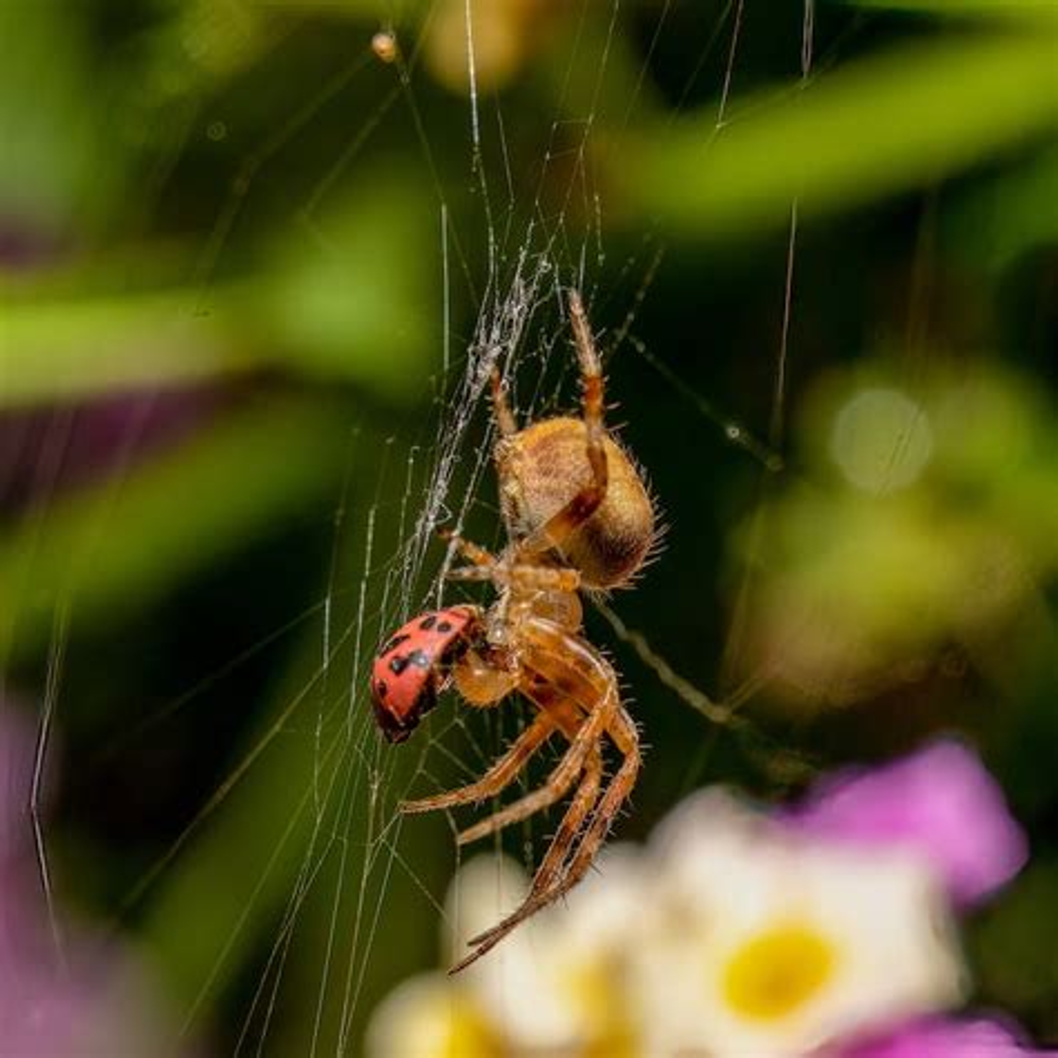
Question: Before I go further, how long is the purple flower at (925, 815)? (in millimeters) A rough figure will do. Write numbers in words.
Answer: Ten millimetres

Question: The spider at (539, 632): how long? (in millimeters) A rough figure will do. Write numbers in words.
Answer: Twenty-nine millimetres

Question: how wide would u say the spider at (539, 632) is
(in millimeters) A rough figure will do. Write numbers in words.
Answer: Nine millimetres

